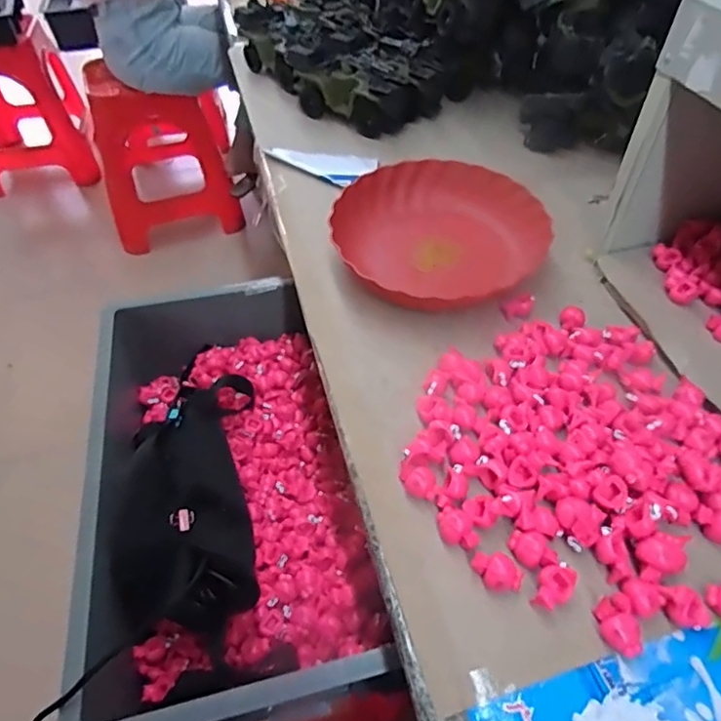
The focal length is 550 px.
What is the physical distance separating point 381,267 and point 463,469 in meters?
0.284

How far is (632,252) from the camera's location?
63.3 cm

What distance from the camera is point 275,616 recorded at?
558mm

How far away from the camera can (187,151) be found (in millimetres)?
2131

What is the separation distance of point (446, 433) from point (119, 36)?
4.802 feet

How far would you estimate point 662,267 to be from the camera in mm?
604

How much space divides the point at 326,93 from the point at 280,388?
465 mm

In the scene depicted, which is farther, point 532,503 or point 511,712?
point 532,503

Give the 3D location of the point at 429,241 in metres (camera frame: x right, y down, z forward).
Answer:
(0.086, -0.147, 0.675)

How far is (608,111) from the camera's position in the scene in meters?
0.761

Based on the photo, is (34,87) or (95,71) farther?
(34,87)

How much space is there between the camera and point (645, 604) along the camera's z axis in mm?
379

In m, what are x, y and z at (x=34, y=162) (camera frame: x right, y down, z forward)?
(-1.223, -0.743, 2.081)

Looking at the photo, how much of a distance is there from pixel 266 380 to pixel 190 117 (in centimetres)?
133.1

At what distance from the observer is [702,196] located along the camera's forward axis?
676 mm

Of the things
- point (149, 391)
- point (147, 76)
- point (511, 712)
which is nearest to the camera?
point (511, 712)

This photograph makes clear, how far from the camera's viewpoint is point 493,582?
1.298 feet

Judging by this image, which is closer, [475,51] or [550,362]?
[550,362]

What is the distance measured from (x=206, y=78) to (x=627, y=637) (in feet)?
5.640

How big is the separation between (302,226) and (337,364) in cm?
21.5

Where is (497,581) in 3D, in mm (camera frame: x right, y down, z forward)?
(100, 161, 395)

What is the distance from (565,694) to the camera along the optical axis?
362 millimetres

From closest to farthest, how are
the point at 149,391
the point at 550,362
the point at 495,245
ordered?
the point at 550,362 < the point at 495,245 < the point at 149,391
